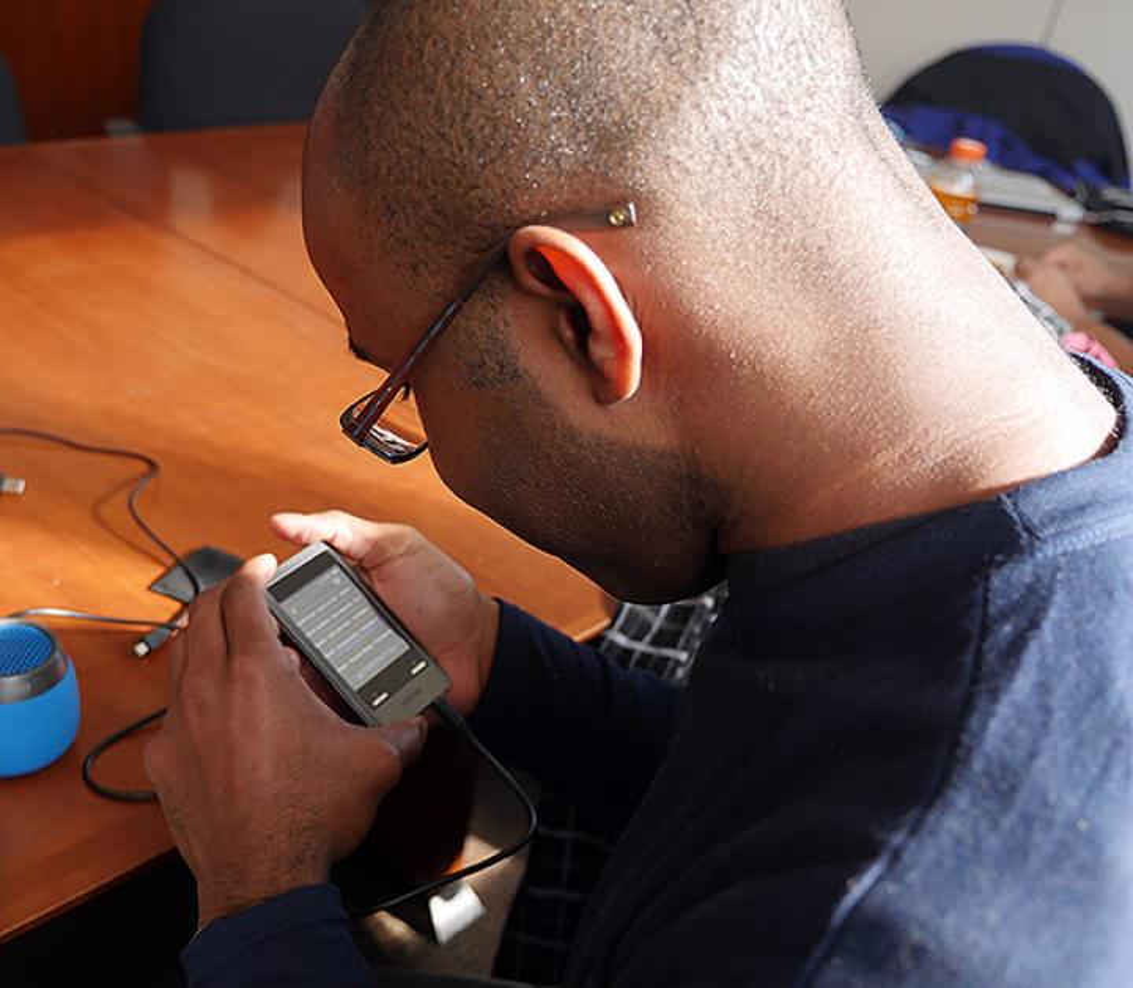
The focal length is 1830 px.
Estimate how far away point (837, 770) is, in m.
0.599
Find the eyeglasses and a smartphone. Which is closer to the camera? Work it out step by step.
Eyeglasses: at (395, 395), depth ~ 68.8 cm
Smartphone: at (353, 637), depth ~ 79.2 cm
Depths: 68.8 < 79.2
Closer: eyeglasses
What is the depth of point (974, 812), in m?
0.567
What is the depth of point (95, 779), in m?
0.737
